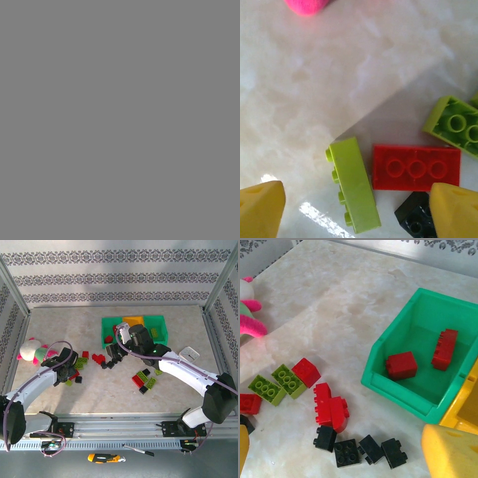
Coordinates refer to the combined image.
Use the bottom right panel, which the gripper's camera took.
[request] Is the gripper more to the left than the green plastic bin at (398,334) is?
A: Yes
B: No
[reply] A
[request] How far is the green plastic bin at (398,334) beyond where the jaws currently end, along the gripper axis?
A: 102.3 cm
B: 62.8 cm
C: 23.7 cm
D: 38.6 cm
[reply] C
